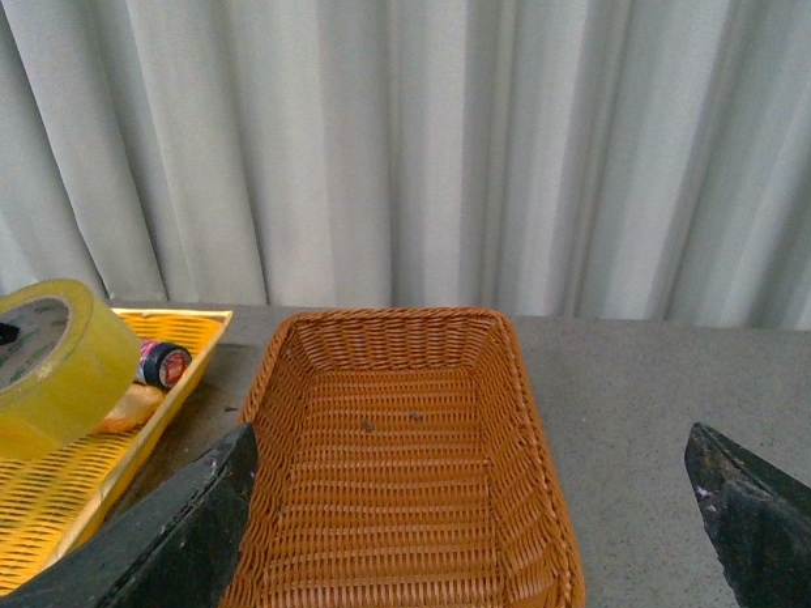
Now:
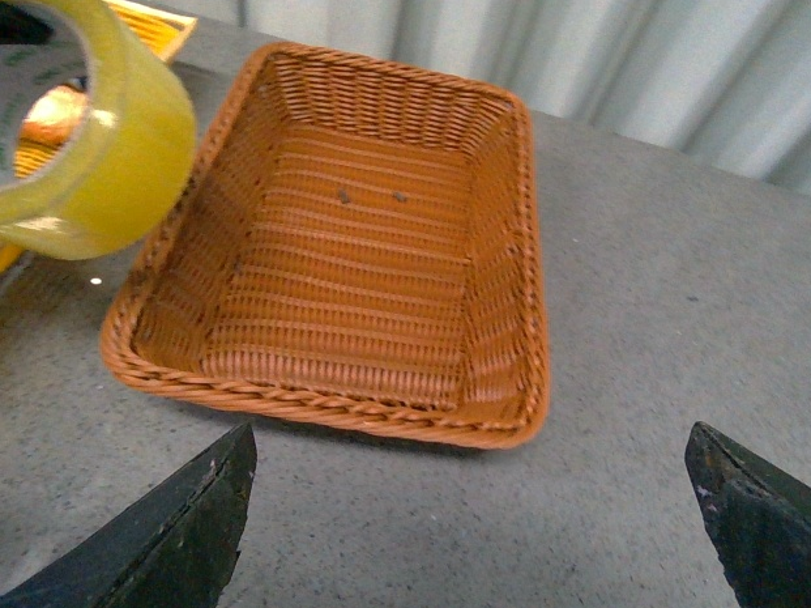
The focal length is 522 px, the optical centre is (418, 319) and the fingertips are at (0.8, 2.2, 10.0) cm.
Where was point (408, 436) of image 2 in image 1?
out of view
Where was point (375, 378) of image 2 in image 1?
[419, 594]
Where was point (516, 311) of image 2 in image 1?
[536, 499]
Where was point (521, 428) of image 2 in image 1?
out of view
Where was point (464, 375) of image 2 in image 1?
[504, 574]
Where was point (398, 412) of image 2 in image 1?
out of view
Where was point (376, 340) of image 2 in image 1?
[415, 554]
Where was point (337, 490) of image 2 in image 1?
out of view
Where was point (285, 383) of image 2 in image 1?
out of view
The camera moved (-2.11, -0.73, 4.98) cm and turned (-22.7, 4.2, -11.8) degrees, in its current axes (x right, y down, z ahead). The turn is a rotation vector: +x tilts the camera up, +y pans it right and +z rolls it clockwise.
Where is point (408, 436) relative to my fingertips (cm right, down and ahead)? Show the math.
Same point in image 1: out of view, so can't triangulate
Estimated depth ≈ 26.3 cm
Right of the camera = (x − centre x) × depth / focal length = (408 − 418) × 26.3 / 522 = -0.5 cm
Down from the camera = (y − centre y) × depth / focal length = (436 − 319) × 26.3 / 522 = 5.9 cm
Offset = (right, down, depth) − fingertips = (-0.5, 5.9, 26.3) − (0.8, 2.2, 10.0) = (-1.3, 3.7, 16.3) cm
Would the fingertips close on that exact spot? no
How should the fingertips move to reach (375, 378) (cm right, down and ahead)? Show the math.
Same point in image 1: (419, 594)
Lens distortion: small
With the camera's turn undone = (419, 594) rotated by (22.7, -4.2, 11.8) degrees = (352, 359)
Parallax in x = 352 − 375 = -23 px
Pixels from centre = 352 − 418 = -66 px
Depth = (focal length × move right − pixels from centre × move ahead) / parallax = (522 × (-2.11) − (-66) × 4.98) / (-23) = (-1101.42 − (-328.68)) / (-23) = -772.74 / (-23) = 33.6 cm
Right of the camera = (x − centre x) × depth / focal length = (375 − 418) × 33.6 / 522 = -2.8 cm
Down from the camera = (y − centre y) × depth / focal length = (378 − 319) × 33.6 / 522 = 3.8 cm
Offset = (right, down, depth) − fingertips = (-2.8, 3.8, 33.6) − (0.8, 2.2, 10.0) = (-3.6, 1.6, 23.6) cm
Would the fingertips close on that exact spot? no
